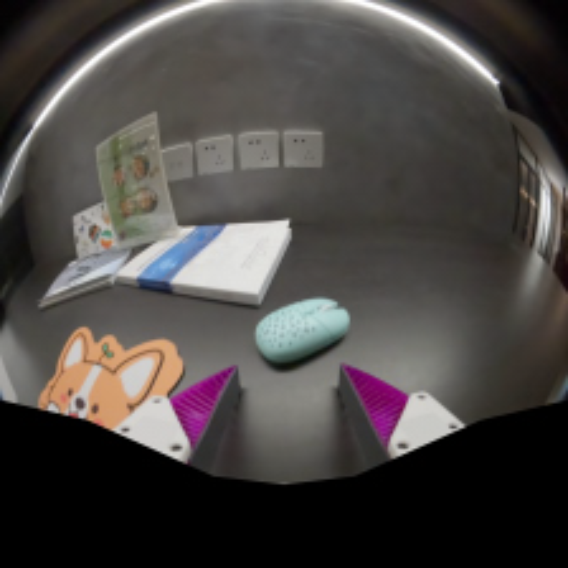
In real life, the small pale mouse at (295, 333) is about 10 cm long.
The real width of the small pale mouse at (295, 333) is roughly 6 cm.
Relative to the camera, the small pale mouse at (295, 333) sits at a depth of 21 cm.
